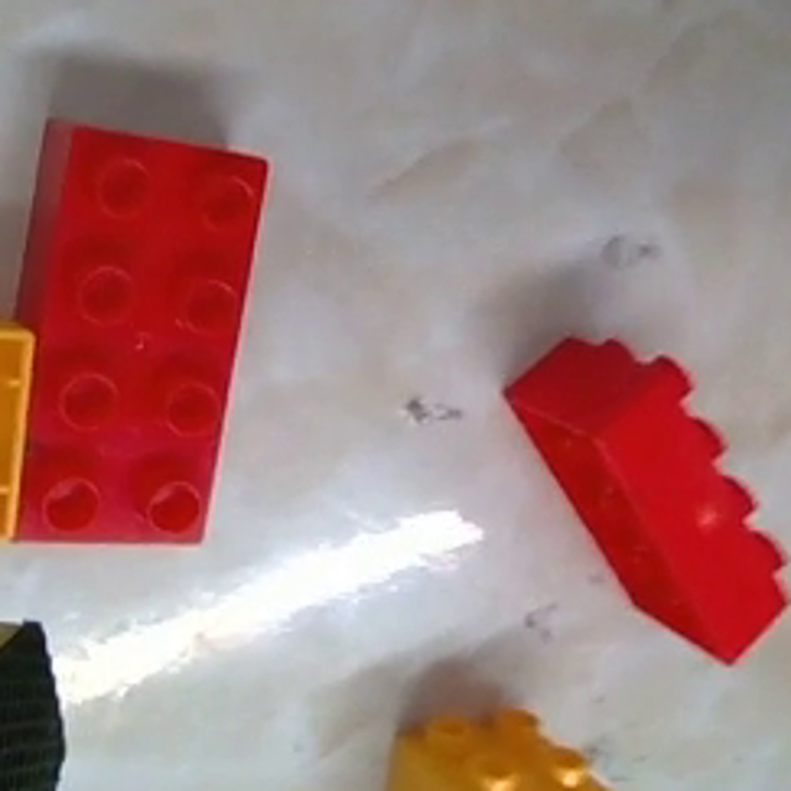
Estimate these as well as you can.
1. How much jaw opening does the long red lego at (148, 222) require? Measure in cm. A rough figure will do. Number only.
3
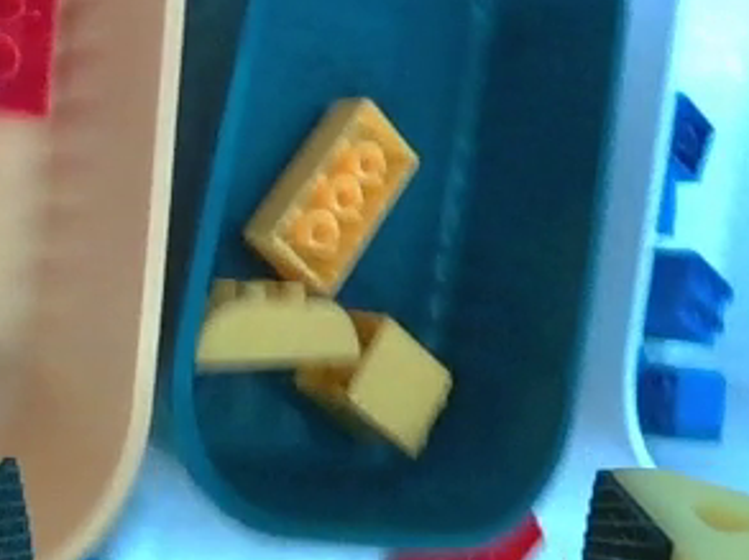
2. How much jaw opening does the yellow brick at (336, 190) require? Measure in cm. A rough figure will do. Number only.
4
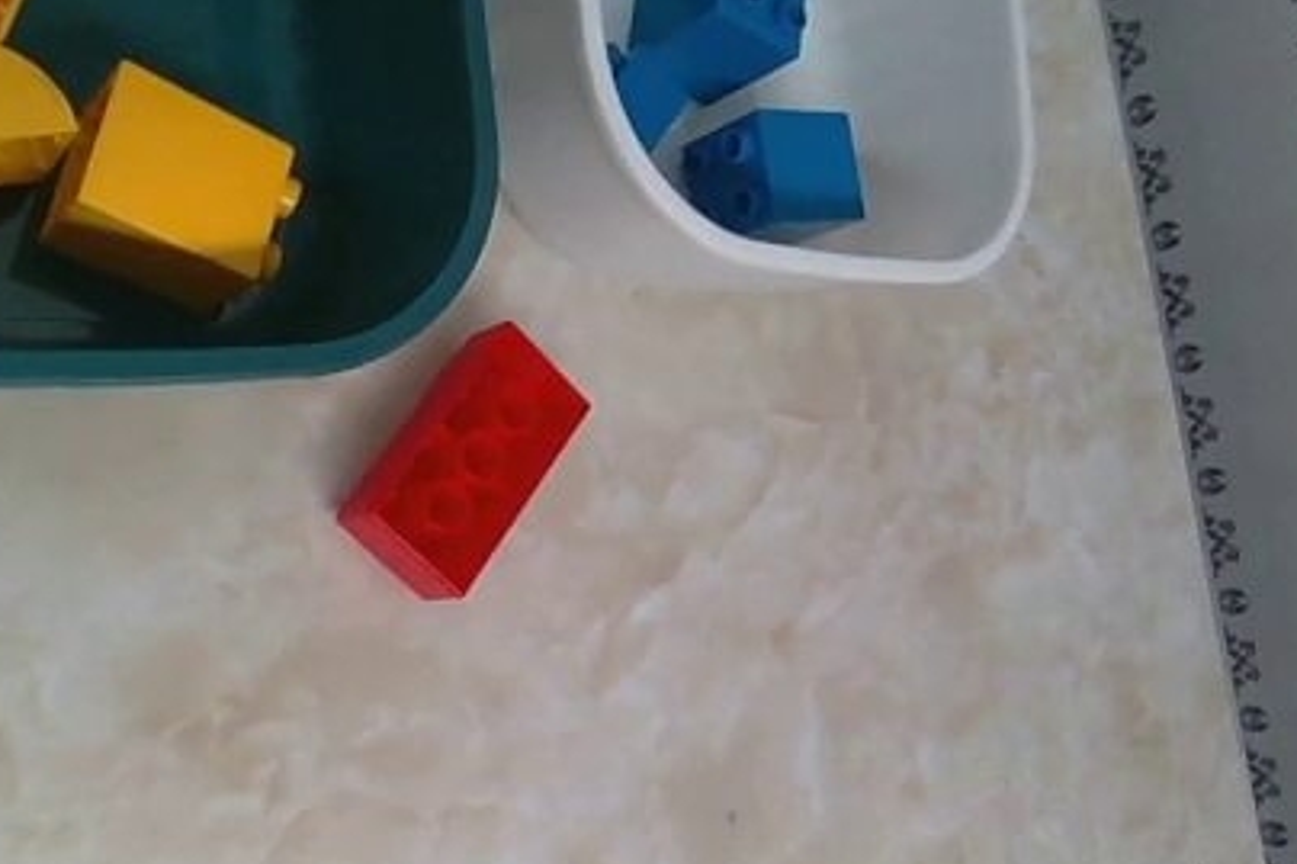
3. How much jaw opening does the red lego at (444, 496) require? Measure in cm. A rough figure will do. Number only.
3
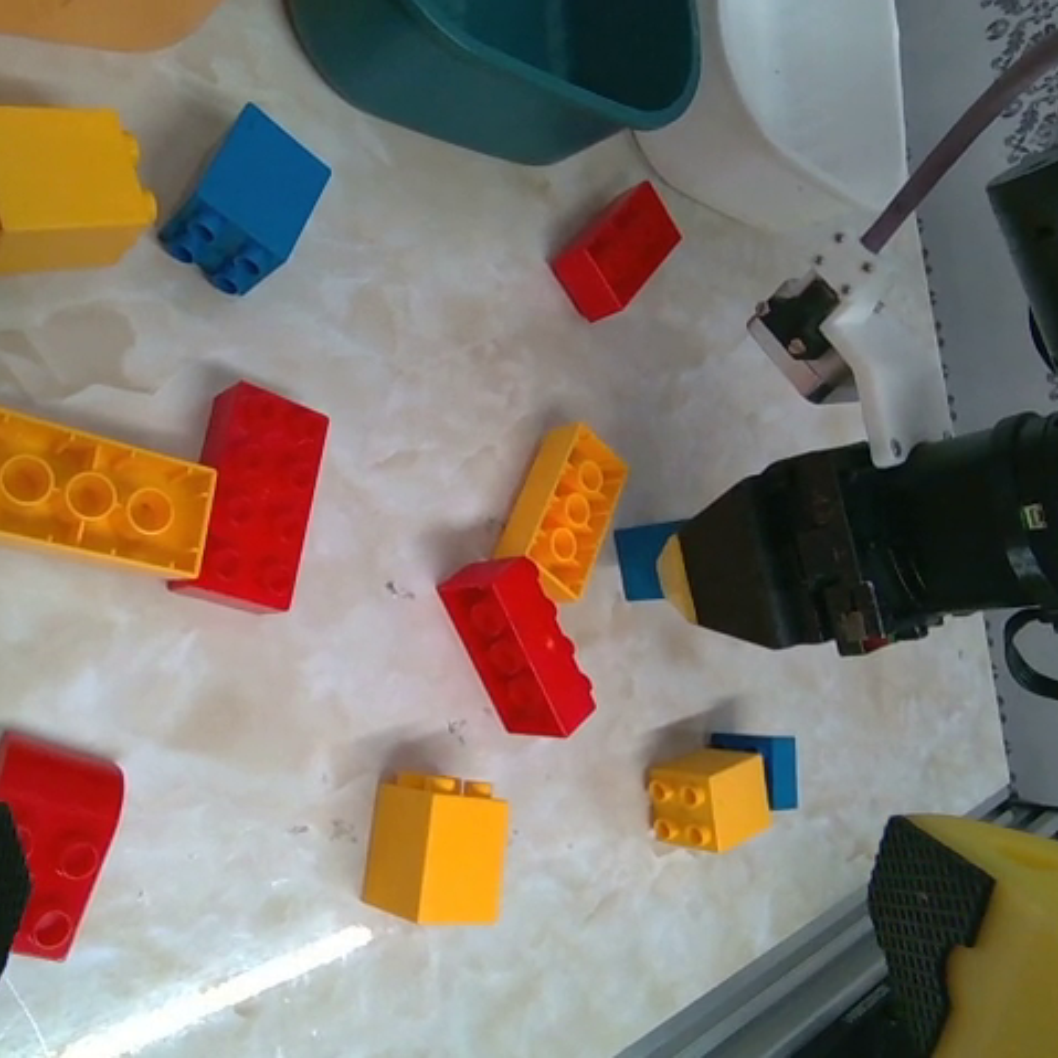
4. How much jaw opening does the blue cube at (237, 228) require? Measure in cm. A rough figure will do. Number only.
3
